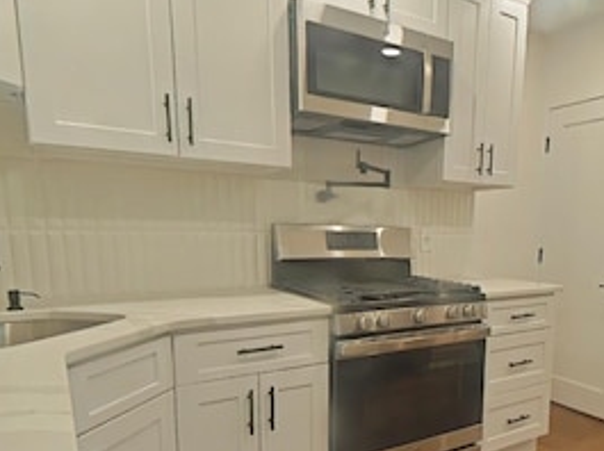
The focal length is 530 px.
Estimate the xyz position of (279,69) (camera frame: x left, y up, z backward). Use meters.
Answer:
(0.05, 0.58, -2.23)

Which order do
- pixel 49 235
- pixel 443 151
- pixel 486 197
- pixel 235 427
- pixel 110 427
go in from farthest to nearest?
pixel 486 197 > pixel 443 151 > pixel 49 235 > pixel 235 427 > pixel 110 427

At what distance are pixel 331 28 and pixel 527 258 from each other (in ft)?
7.14

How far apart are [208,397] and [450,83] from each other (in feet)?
5.67

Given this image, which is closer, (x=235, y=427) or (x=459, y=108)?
(x=235, y=427)

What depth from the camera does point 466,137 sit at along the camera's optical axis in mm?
2602

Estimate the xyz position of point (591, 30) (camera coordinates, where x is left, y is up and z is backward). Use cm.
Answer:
(-182, 118, -322)

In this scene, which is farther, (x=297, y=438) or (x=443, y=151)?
(x=443, y=151)

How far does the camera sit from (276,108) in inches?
87.3

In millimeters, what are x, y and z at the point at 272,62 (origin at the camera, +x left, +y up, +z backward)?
(71, 596, -2218)

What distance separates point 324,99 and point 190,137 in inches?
21.1

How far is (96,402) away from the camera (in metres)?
1.45

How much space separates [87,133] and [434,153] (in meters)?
1.48

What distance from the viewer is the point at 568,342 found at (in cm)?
324

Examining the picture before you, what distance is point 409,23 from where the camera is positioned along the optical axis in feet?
8.09

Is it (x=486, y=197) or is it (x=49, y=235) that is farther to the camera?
(x=486, y=197)

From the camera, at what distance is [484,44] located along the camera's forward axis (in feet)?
8.71

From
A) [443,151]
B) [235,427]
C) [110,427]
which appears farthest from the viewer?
[443,151]

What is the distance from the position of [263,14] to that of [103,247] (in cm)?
107

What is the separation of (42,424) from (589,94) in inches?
134

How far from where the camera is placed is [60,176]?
221 centimetres

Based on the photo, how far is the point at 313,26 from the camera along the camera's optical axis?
2.22 m

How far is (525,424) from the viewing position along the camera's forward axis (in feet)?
8.19
